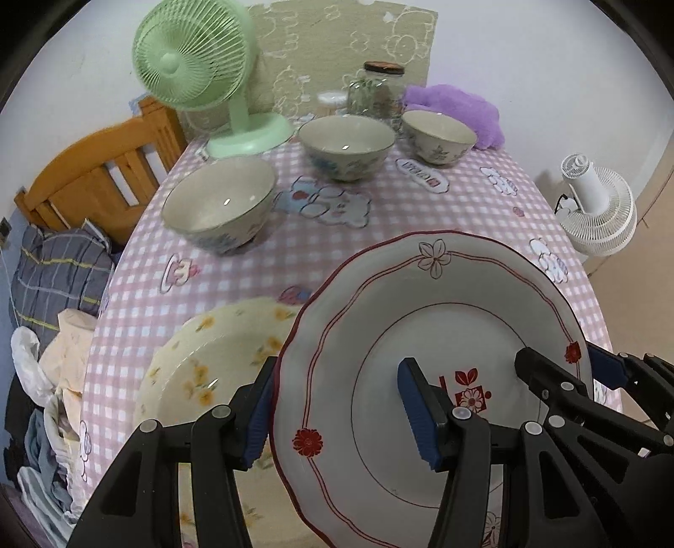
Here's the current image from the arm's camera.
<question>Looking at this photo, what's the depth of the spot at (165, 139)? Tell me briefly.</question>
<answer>Depth: 41.4 cm.</answer>
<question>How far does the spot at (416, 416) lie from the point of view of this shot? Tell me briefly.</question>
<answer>Looks like 8.8 cm.</answer>
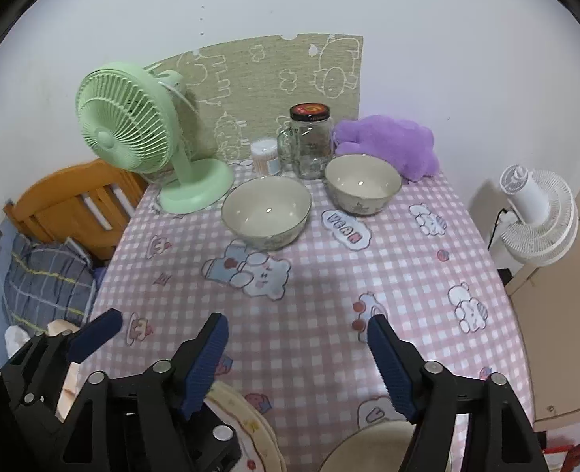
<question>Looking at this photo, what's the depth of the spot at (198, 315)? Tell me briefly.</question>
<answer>Depth: 30.2 cm.</answer>
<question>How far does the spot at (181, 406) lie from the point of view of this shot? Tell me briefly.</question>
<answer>Looks like 5.9 cm.</answer>
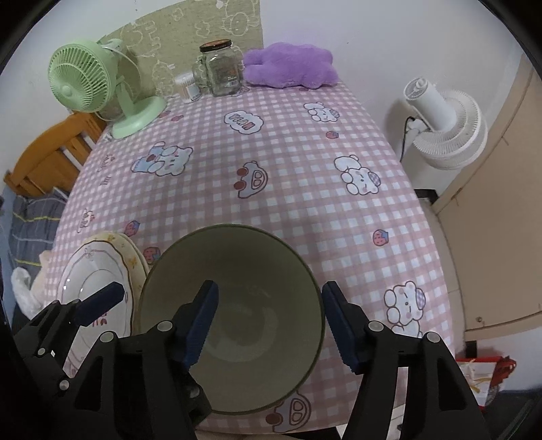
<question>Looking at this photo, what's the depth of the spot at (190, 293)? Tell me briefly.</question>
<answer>Depth: 14.2 cm.</answer>
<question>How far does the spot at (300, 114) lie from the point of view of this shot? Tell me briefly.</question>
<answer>Looks like 35.3 cm.</answer>
